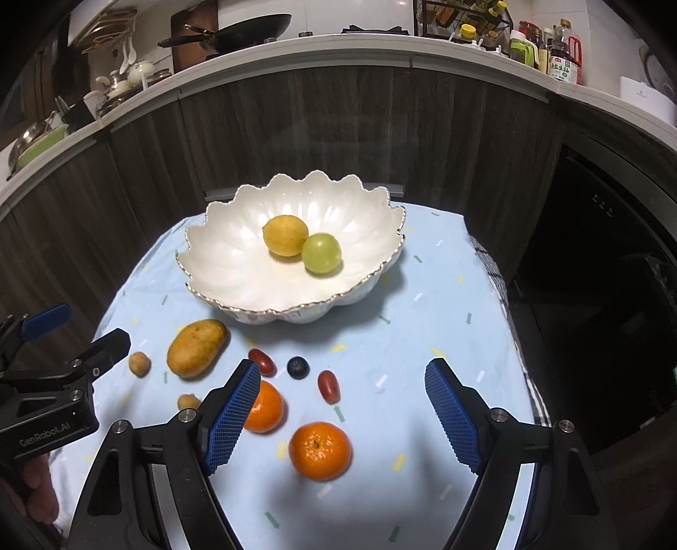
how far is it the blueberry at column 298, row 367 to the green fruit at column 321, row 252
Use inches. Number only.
5.2
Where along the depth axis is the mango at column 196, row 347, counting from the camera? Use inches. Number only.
8.9
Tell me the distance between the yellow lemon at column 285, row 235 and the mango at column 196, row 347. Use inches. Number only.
6.7
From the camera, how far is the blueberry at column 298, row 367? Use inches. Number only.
9.2
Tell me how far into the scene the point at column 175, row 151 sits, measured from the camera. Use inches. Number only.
22.6
